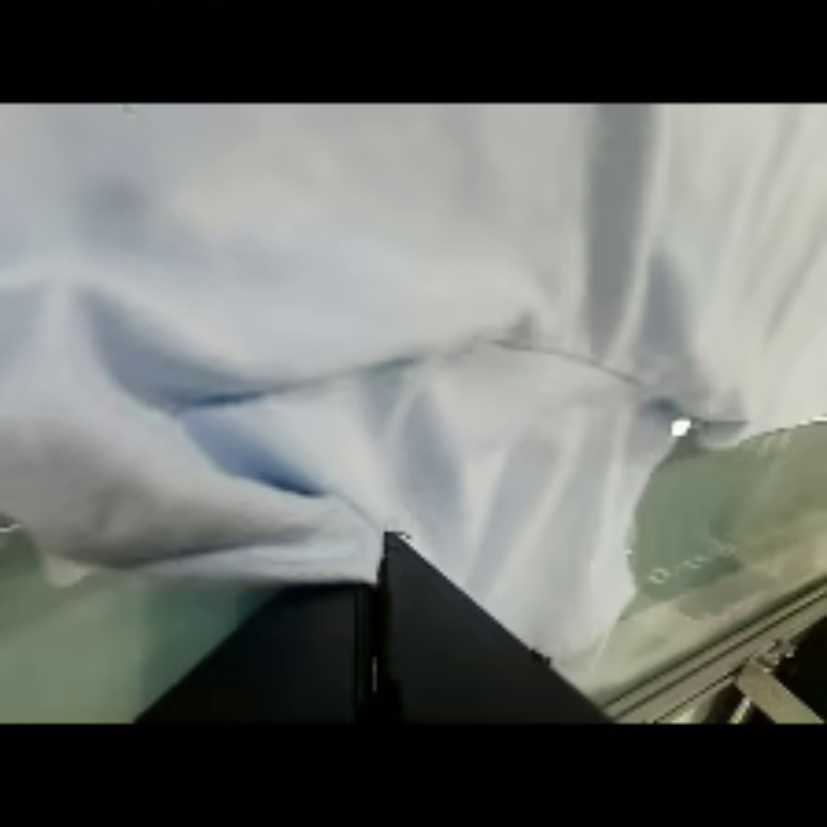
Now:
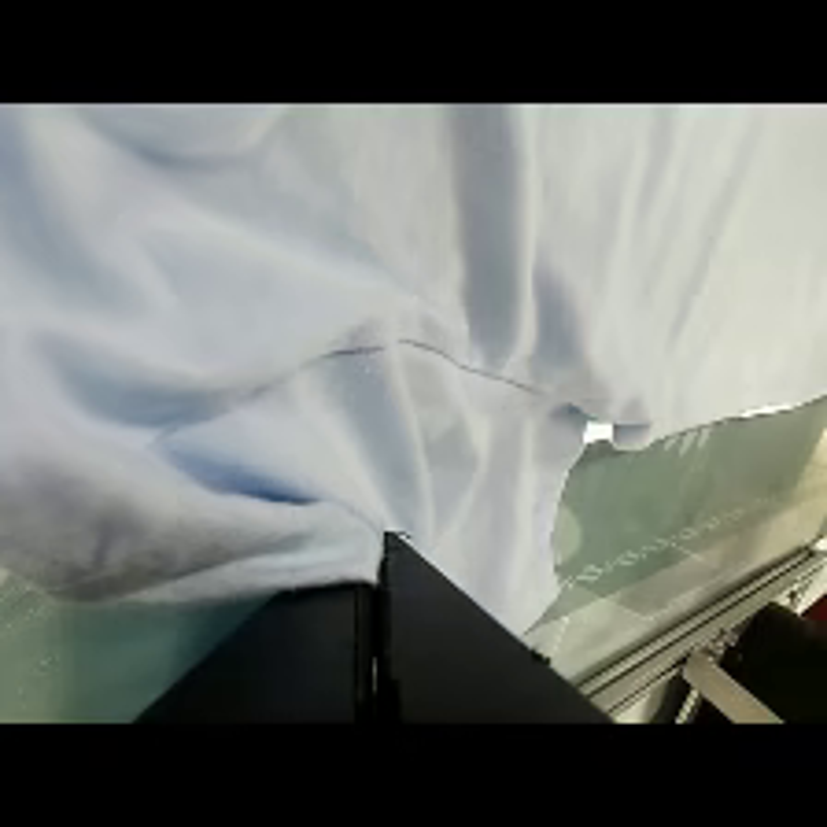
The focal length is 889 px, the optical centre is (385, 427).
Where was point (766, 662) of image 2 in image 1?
[823, 675]
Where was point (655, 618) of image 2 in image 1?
[712, 625]
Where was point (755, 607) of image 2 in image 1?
[813, 618]
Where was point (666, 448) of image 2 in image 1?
[746, 451]
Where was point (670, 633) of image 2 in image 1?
[726, 640]
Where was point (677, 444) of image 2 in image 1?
[756, 448]
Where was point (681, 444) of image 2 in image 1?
[759, 448]
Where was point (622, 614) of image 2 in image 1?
[679, 621]
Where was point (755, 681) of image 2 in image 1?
[810, 694]
